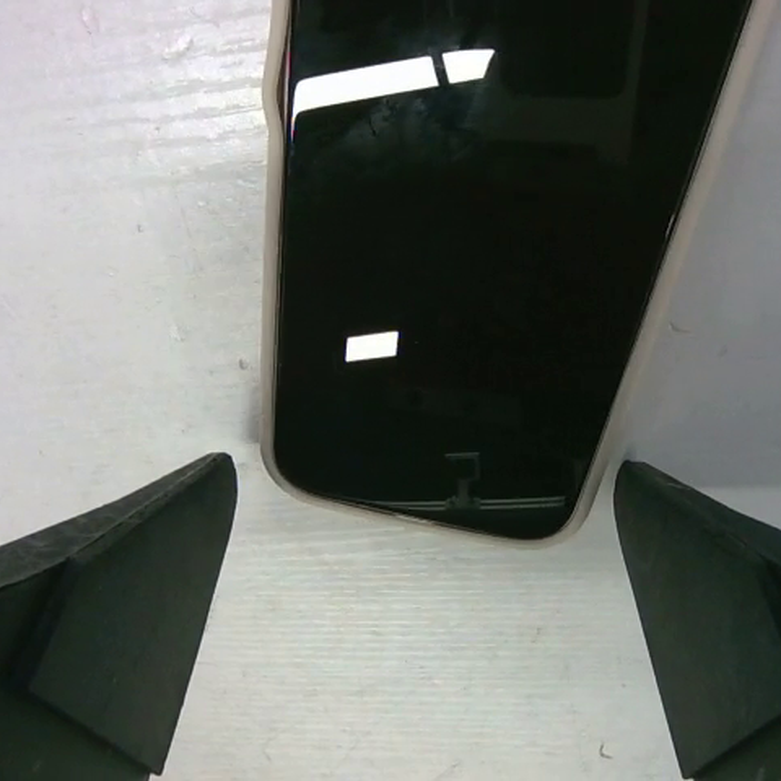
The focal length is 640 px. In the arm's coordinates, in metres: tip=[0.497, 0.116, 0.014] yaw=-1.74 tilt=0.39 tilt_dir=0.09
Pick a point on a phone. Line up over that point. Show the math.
Phone: at (482, 161)
Spot straight below the gripper: (425, 468)
Offset right in the image ≈ 0.011 m
Offset up in the image ≈ 0.069 m
Image right, in the arm's axes = (cos(yaw), sin(yaw)) = (cos(-1.74), sin(-1.74)) = (-0.168, -0.986)
Image up, in the arm's axes = (-sin(yaw), cos(yaw)) = (0.986, -0.168)
Move = offset right × image right + offset up × image up = 0.011 × (-0.168, -0.986) + 0.069 × (0.986, -0.168) = (0.066, -0.022) m
New position = tip + move = (0.497, 0.116) + (0.066, -0.022) = (0.563, 0.094) m
Distance to move = √(0.066² + (-0.022)²) = 0.070 m
Lined up already (within 0.02 m)? 0.070 ≥ 0.02, so no
